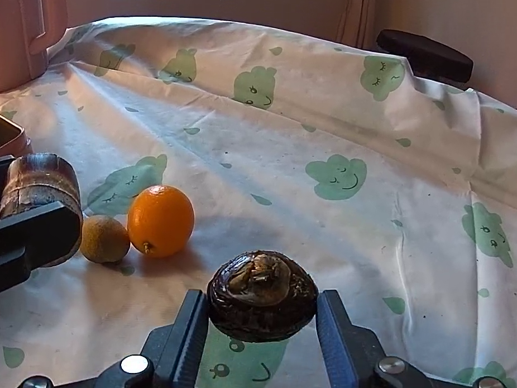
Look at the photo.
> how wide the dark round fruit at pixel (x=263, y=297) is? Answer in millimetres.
39 mm.
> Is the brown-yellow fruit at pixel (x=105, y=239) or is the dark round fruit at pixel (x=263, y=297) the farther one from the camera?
The brown-yellow fruit.
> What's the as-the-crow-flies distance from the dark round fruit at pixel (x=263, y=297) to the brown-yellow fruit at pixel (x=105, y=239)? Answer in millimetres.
92 mm.
